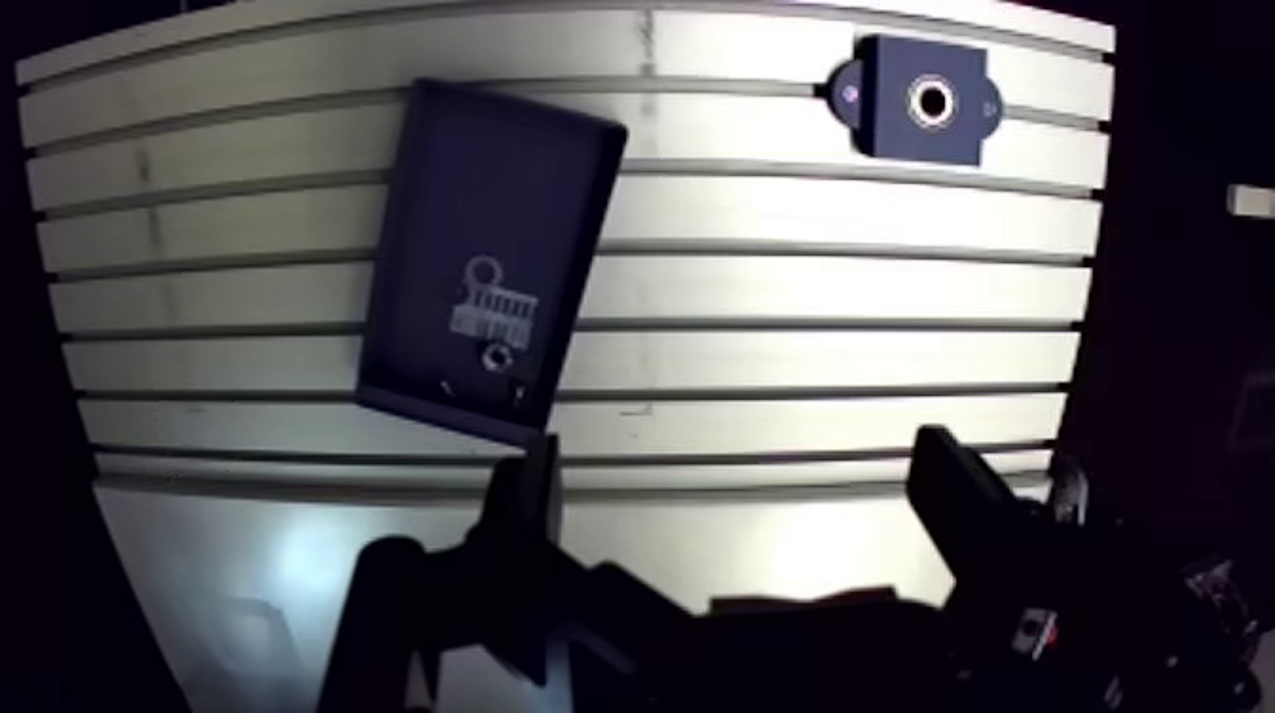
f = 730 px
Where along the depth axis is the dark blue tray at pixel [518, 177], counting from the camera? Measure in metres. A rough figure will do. approximately 0.42 metres
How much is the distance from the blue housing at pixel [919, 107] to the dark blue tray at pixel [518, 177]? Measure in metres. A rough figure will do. approximately 0.24 metres
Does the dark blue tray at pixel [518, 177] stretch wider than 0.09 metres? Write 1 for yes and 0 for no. 1
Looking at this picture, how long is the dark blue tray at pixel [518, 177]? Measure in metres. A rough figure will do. approximately 0.21 metres
